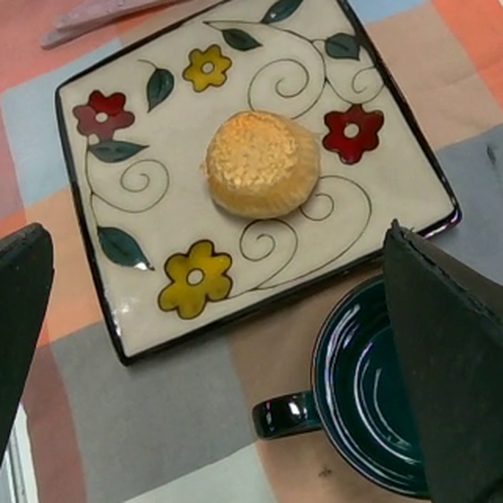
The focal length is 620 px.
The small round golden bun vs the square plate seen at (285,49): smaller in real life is the small round golden bun.
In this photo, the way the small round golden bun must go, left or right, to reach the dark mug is right.
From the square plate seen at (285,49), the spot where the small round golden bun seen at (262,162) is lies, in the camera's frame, 0.018 m left, 0.076 m down and 0.069 m back.
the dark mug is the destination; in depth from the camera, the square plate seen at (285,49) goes closer
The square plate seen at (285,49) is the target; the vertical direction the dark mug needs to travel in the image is up.
